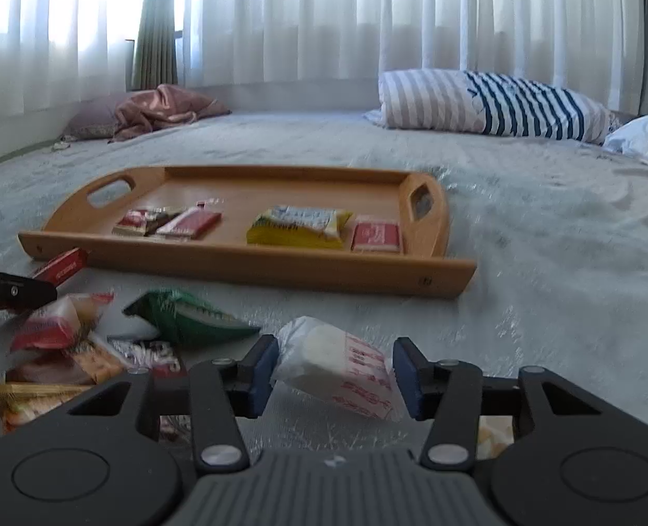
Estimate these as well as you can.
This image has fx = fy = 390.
Query: camera to pixel (527, 322) distance pls
Result: 19.9 cm.
Query: Please tell me the depth of pixel (229, 72) as seen from the camera.
Result: 164.2 cm.
Query: Does pixel (539, 241) or pixel (531, 305) sit farther from the camera?
Result: Pixel (539, 241).
